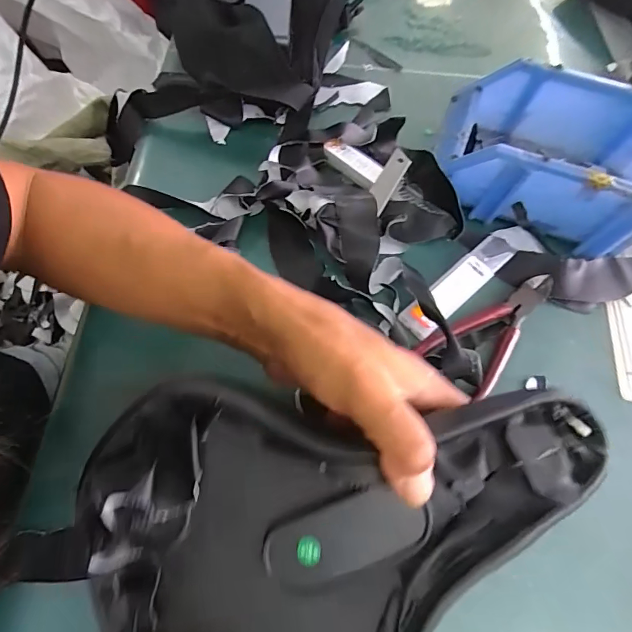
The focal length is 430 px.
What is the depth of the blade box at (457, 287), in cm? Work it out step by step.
Edges: (408, 330), (506, 241)
Actual span ≈ 10.4 cm
Span in pixels = √((506 − 408)² + (330 − 241)²) = 132 px
Depth = focal length × actual span / span in pixels = 430 × 10.4 / 132 = 33.9 cm
